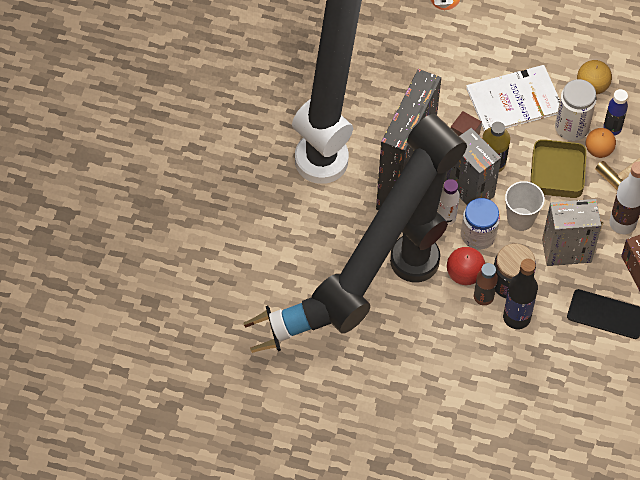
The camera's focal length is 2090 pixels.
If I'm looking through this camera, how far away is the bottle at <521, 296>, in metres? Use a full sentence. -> Along the camera's viewing axis, the bottle at <521, 296> is 4.31 meters out.
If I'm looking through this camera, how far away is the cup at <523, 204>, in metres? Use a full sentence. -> Along the camera's viewing axis, the cup at <523, 204> is 4.57 meters out.
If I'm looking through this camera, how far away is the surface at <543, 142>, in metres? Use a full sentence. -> Along the camera's viewing axis, the surface at <543, 142> is 4.64 meters out.
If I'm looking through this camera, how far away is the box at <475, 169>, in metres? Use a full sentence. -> Along the camera's viewing axis, the box at <475, 169> is 4.44 meters out.
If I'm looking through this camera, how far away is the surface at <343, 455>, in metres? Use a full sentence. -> Along the camera's viewing axis, the surface at <343, 455> is 4.29 meters out.
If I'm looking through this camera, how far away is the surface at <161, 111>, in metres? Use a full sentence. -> Along the camera's viewing axis, the surface at <161, 111> is 4.69 meters out.
